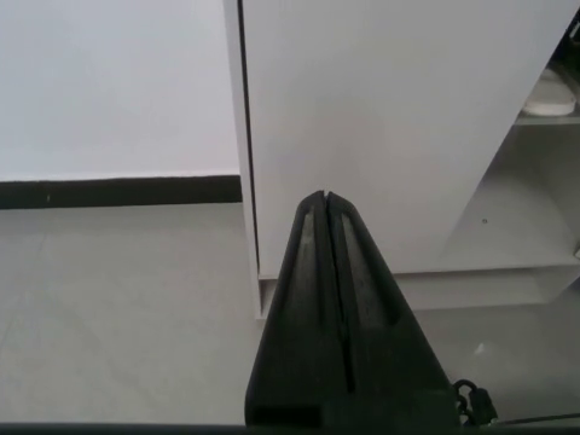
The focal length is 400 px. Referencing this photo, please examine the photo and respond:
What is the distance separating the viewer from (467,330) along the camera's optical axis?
604 millimetres

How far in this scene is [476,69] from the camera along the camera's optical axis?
0.947 feet

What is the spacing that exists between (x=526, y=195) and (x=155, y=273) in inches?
23.13

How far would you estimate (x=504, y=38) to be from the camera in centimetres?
27.2

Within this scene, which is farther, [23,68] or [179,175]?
[179,175]

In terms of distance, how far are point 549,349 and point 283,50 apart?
603 millimetres

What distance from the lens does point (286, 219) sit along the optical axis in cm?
39.6

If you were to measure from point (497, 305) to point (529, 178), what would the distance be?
8.06 inches

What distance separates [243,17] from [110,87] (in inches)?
15.03

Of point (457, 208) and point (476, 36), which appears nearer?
point (476, 36)

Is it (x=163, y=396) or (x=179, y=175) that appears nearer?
(x=163, y=396)

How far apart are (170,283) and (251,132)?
0.394 metres

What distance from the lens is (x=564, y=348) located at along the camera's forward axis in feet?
1.942

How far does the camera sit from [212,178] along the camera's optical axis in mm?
678

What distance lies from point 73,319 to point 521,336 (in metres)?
0.684

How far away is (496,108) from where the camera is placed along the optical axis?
317 millimetres

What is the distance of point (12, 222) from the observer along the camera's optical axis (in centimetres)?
68.5

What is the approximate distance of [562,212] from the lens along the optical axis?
0.566 metres

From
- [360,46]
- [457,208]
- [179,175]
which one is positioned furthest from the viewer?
[179,175]

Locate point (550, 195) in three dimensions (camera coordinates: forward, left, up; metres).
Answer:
(0.587, -0.392, 0.034)

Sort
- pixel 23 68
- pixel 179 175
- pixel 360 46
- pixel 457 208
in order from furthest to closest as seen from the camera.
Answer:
pixel 179 175, pixel 23 68, pixel 457 208, pixel 360 46

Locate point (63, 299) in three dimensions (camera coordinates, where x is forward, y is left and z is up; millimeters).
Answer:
(609, 351, -126)

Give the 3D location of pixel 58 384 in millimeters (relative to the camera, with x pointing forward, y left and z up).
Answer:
(537, 317, -230)
